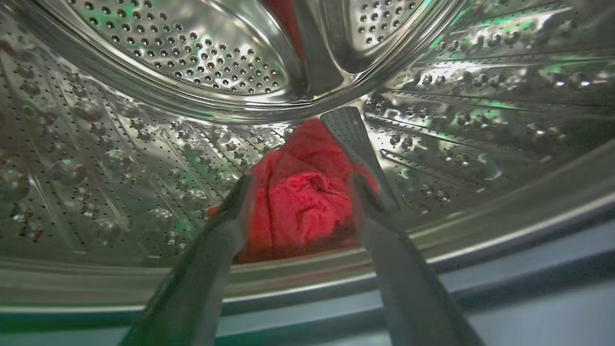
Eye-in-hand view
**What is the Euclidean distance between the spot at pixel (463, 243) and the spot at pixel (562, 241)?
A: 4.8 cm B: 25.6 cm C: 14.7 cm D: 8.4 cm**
A: 4.8 cm

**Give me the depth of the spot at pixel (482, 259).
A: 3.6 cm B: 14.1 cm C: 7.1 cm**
B: 14.1 cm

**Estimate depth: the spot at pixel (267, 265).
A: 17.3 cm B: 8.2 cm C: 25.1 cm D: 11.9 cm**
A: 17.3 cm

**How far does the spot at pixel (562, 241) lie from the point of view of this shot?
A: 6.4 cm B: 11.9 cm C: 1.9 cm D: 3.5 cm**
B: 11.9 cm

